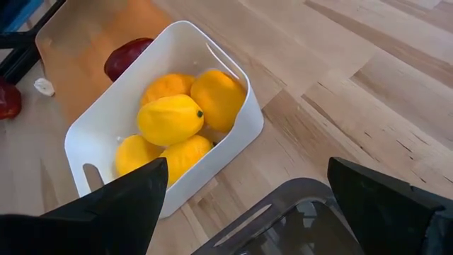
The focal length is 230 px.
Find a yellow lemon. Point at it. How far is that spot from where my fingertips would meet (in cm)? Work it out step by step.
Where the fingertips would meet: at (254, 167), depth ≈ 10.9 cm
Yellow lemon: at (170, 117), depth ≈ 20.9 cm
Ahead = object depth - fingertip depth = 20.9 - 10.9 = 10.0 cm
Right of the fingertips ≈ -6.6 cm
Down from the fingertips ≈ -2.8 cm
Distance = √(ahead² + right² + down²) = √(10.0² + (-6.6)² + (-2.8)²) = 12.3 cm
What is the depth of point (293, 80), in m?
0.263
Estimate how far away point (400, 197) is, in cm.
6.8
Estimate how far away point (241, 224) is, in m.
0.167
